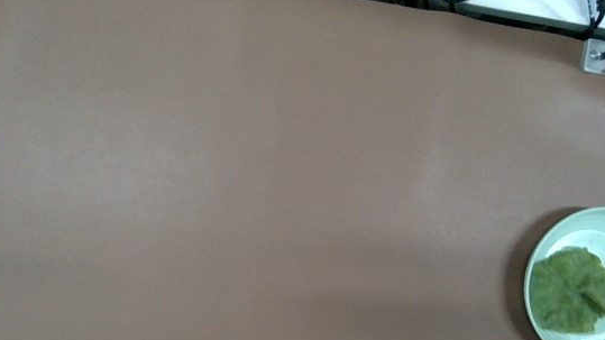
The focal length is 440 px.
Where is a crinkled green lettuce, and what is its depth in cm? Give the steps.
Pixel: (575, 292)
Opposite edges: (555, 330), (600, 260)
Apparent span = √((600 - 555)² + (330 - 260)²) = 83 px
True span ≈ 10.4 cm
Distance = focal length · true span / apparent span = 440 · 10.4 / 83 = 55.1 cm
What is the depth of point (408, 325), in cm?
54.1
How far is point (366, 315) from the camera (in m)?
0.537
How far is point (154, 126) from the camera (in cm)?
50.9
